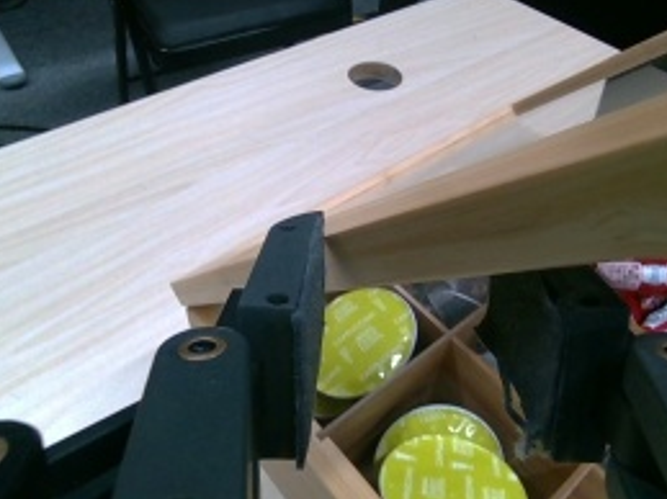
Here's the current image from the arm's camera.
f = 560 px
* **depth offset point (526, 75) relative to point (70, 369) (cm):** 21.8
* **depth offset point (93, 189) relative to point (454, 471) (cm):** 18.4
* **depth offset point (212, 37) relative to point (333, 55) (cm):** 46.3
* **point (506, 315) camera distance (cm):** 9.8
* **point (526, 75)–point (93, 189) distance (cm):** 39.1
